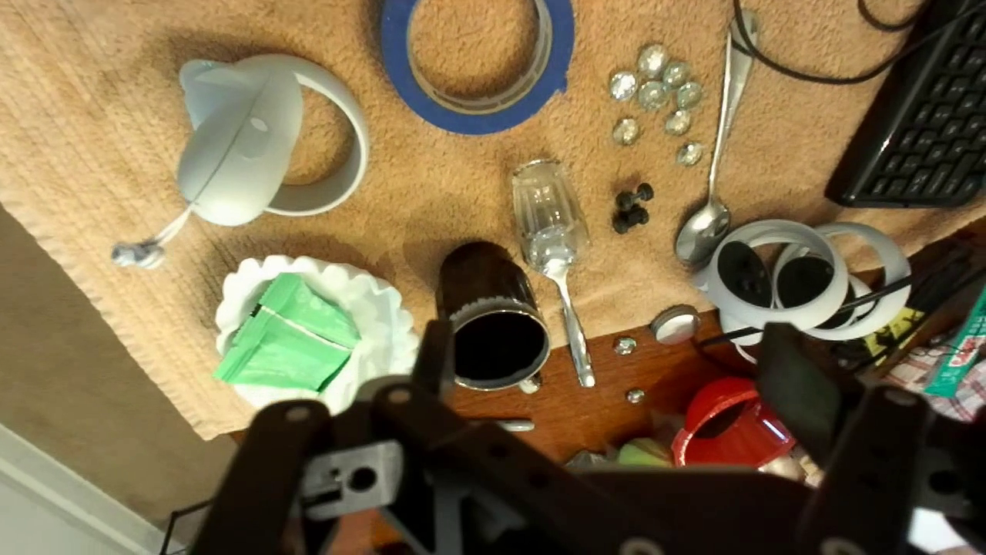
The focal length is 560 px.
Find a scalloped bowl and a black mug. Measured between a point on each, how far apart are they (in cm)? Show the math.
Scalloped bowl: at (378, 301), depth ~ 39.0 cm
Black mug: at (484, 295), depth ~ 35.9 cm
Offset across the image ~ 7.4 cm
Depth offset = 39.0 - 35.9 = 3.1 cm
Distance = sqrt(offset across the image**2 + depth offset**2) = sqrt(7.4**2 + 3.1**2) = 8.0 cm
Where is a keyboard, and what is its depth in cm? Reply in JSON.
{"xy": [912, 164], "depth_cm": 41.8}
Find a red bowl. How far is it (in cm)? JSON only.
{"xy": [734, 434], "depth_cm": 60.8}
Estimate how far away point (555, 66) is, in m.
0.32
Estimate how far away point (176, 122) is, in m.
0.33
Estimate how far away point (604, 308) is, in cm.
48.1
